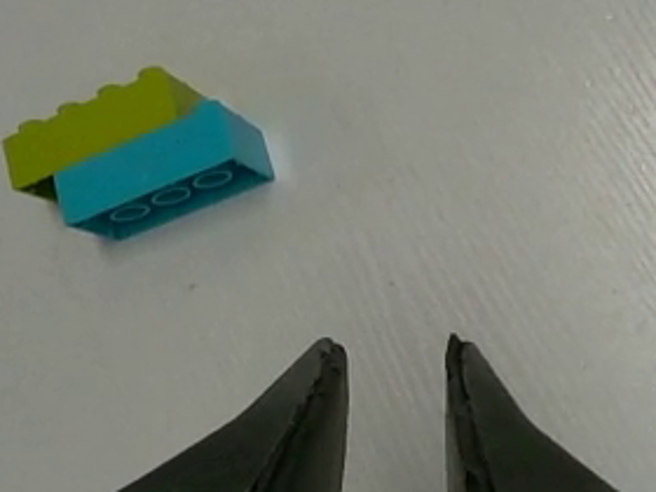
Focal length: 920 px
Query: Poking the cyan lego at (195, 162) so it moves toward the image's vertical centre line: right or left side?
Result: left
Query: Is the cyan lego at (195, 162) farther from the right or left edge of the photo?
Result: right
